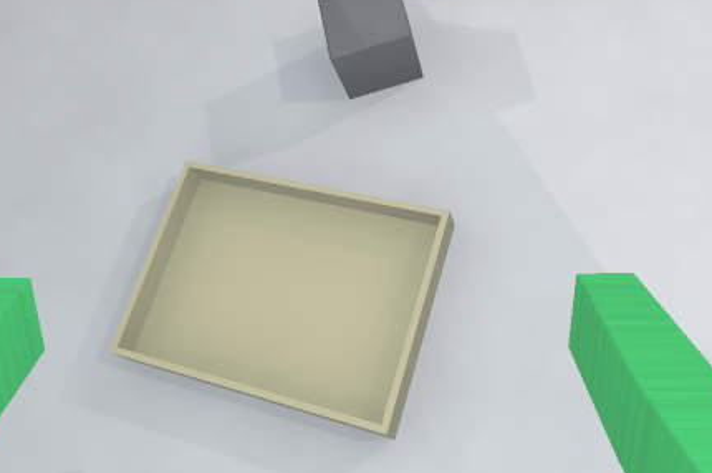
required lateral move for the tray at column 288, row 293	left
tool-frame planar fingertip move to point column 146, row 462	left by 9.3 cm, then down by 19.3 cm
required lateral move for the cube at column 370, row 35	right
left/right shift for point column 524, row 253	right by 8.4 cm
